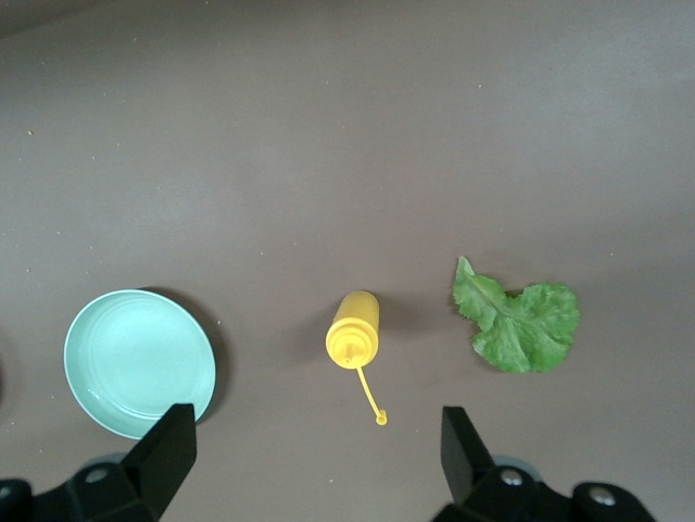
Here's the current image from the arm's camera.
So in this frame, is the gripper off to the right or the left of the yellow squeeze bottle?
Left.

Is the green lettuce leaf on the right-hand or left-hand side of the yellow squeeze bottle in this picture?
Right.

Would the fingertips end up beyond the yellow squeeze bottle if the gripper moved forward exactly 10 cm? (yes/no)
No.

